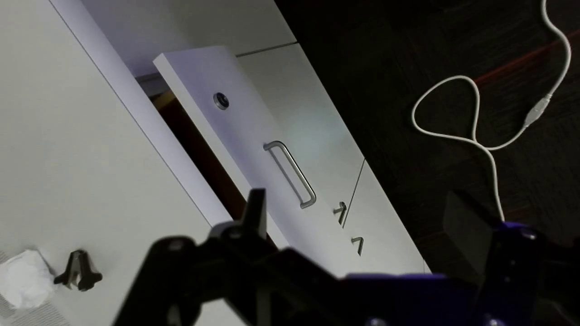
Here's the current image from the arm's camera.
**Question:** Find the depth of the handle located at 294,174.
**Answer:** 0.515 m.

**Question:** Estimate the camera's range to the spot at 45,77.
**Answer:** 0.390 m.

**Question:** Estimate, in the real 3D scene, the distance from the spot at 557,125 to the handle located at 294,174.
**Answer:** 0.991 m.

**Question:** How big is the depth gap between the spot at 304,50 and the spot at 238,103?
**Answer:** 0.700 m.

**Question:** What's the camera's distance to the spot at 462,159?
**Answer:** 1.174 m.

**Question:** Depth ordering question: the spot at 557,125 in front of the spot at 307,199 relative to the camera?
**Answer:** No.

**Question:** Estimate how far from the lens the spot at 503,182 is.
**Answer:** 1.164 m.

